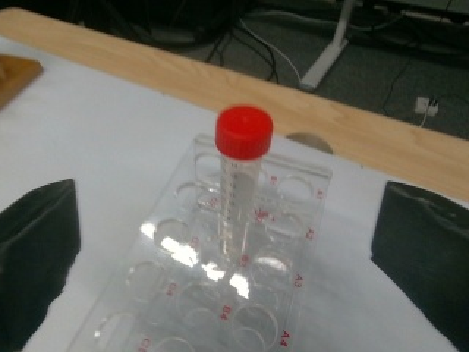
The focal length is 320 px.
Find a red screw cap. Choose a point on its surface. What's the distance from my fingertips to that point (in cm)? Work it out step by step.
Where the fingertips would meet: pixel (218, 194), depth ≈ 11.2 cm
Red screw cap: pixel (244, 129), depth ≈ 11.2 cm
Ahead = object depth - fingertip depth = 11.2 - 11.2 = 0.0 cm
Right of the fingertips ≈ 0.9 cm
Down from the fingertips ≈ -2.3 cm
Distance = sqrt(ahead^2 + right^2 + down^2) = sqrt(0.0^2 + 0.9^2 + (-2.3)^2) = 2.5 cm
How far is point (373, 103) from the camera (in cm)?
124.4
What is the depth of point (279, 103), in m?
0.35
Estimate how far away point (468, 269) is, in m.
0.06
